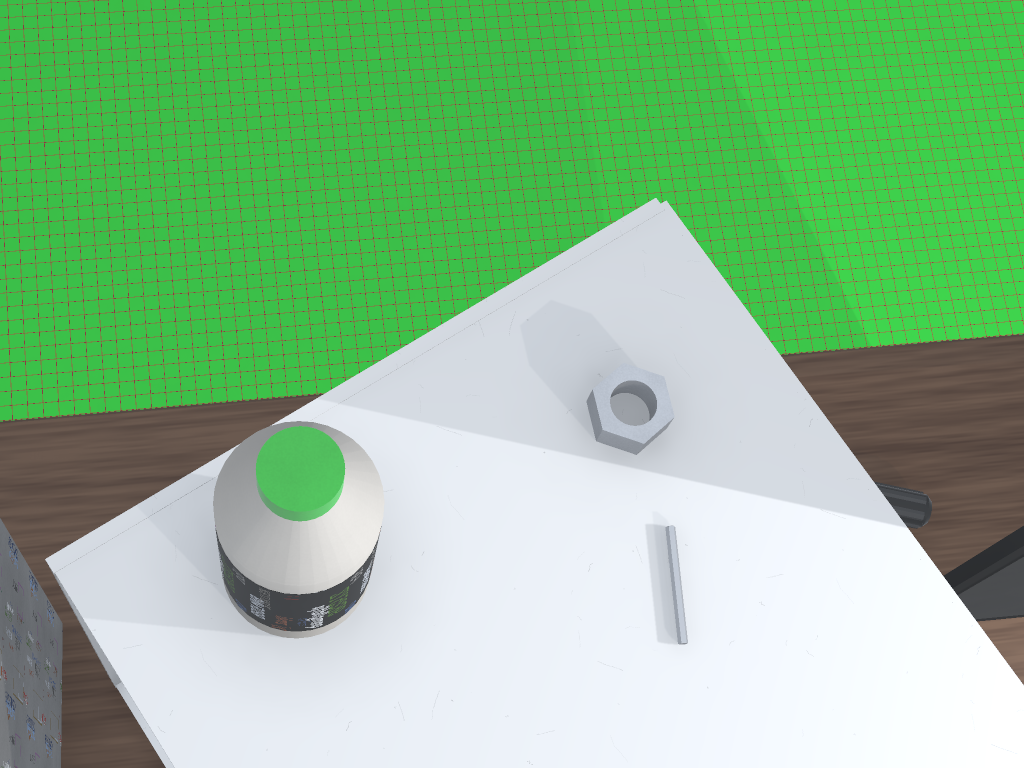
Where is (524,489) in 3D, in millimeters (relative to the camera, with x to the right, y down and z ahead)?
(5, 45, 756)

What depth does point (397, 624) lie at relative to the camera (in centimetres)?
73.1

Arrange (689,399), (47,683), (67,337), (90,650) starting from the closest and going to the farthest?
1. (689,399)
2. (47,683)
3. (90,650)
4. (67,337)

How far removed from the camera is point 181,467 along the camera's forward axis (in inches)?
40.88

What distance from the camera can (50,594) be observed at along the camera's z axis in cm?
100.5

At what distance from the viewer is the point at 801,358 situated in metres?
1.109

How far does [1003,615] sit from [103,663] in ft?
1.552

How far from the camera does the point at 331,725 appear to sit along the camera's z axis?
714 mm

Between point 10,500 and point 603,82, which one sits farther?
point 603,82

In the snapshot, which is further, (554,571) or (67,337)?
(67,337)

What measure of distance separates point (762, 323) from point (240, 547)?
1.474 meters

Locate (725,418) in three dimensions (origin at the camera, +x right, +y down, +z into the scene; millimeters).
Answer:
(94, 15, 778)

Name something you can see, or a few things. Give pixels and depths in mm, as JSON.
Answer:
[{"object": "bottle", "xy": [297, 527], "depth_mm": 612}]

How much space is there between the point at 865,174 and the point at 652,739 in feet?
4.904

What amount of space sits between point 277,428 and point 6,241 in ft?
4.638

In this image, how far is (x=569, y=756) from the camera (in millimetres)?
722

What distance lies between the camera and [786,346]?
2038mm

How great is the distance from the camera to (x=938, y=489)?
1092 millimetres
